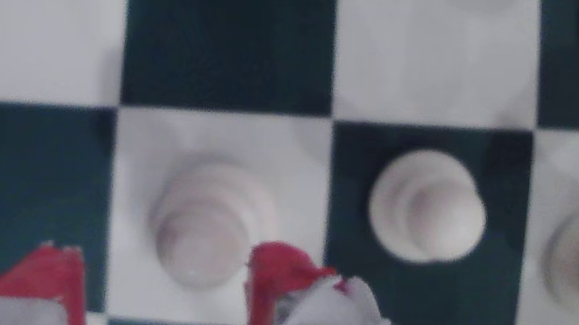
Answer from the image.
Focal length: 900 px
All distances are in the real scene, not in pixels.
How far do you reckon the point at (102, 172) is from the point at (539, 257)? -> It comes to 8.0cm.
How far is the point at (381, 66) from me, looking through this camera? -> 15.4cm or so.
Distance between the point at (222, 162) and the point at (32, 86) please -> roughly 3.7cm
Tell me the distance from the camera to the point at (577, 115). -> The depth is 15.5cm.
What distance is there between the point at (577, 115) and the point at (381, 66)? -> Looks like 3.8cm.
Where along the depth axis is the point at (102, 172), counting from the camera? -> Close to 15.5cm.
What's the camera's distance to the point at (539, 257)? -> The point at (539, 257) sits about 15.5cm away.
How far does the point at (32, 86) lie from the point of view of this shot? -> Around 15.4cm.
